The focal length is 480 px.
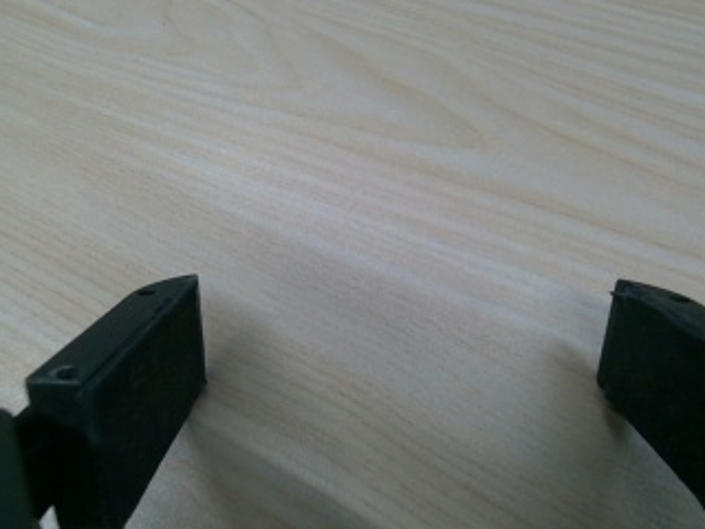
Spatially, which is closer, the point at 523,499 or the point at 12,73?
the point at 523,499

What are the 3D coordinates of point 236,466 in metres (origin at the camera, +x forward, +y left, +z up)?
(0.093, 0.022, -0.039)

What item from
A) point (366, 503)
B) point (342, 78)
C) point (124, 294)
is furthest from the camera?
point (342, 78)

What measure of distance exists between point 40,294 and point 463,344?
97 mm

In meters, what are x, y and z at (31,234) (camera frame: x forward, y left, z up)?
(0.118, 0.080, 0.007)

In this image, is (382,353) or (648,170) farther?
(648,170)

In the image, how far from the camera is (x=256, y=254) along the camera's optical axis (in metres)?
0.115

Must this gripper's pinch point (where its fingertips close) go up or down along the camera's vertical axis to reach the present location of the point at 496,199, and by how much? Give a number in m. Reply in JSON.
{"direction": "up", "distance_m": 0.023}

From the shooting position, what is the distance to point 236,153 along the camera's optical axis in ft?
0.427

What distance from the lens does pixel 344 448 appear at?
0.307 ft

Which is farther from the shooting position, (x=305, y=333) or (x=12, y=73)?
(x=12, y=73)

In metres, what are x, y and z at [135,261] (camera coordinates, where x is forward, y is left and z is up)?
(0.114, 0.052, 0.001)

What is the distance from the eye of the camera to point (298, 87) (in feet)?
0.467

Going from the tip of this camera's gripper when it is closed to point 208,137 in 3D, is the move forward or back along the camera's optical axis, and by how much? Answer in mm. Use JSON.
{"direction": "forward", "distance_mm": 21}

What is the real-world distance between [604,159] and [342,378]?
0.092 m

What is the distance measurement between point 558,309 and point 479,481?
0.042 metres

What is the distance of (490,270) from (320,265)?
0.131ft

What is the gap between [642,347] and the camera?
7.4 centimetres

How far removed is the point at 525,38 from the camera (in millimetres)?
153

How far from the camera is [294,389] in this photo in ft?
0.326

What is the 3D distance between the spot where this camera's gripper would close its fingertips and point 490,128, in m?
0.058

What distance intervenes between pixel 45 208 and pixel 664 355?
138 millimetres

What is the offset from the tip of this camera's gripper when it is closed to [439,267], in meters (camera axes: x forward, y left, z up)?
(0.001, -0.011, 0.006)

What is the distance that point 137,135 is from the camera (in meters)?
0.134

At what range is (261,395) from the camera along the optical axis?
3.89 inches

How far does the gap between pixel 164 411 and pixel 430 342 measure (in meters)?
0.056

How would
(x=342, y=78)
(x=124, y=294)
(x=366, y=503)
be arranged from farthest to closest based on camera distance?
(x=342, y=78), (x=124, y=294), (x=366, y=503)
